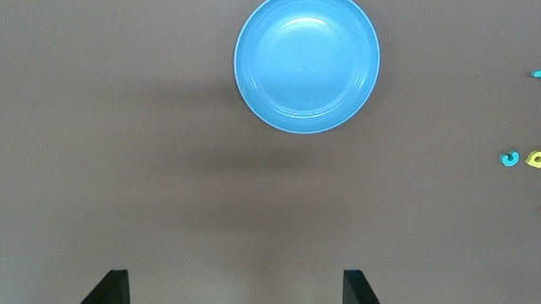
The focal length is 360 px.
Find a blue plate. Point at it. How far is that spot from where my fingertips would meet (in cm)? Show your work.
Where the fingertips would meet: at (237, 277), depth: about 16.4 cm
Blue plate: at (308, 53), depth: about 50.5 cm
Ahead = object depth - fingertip depth = 50.5 - 16.4 = 34.1 cm
Right of the fingertips: about 7.7 cm
Down from the fingertips: about -18.2 cm
Straight-line distance = sqrt(ahead^2 + right^2 + down^2) = sqrt(34.1^2 + 7.7^2 + (-18.2)^2) = 39.4 cm
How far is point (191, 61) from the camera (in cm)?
51.2
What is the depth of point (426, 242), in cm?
61.5
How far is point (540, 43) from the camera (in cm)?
50.7
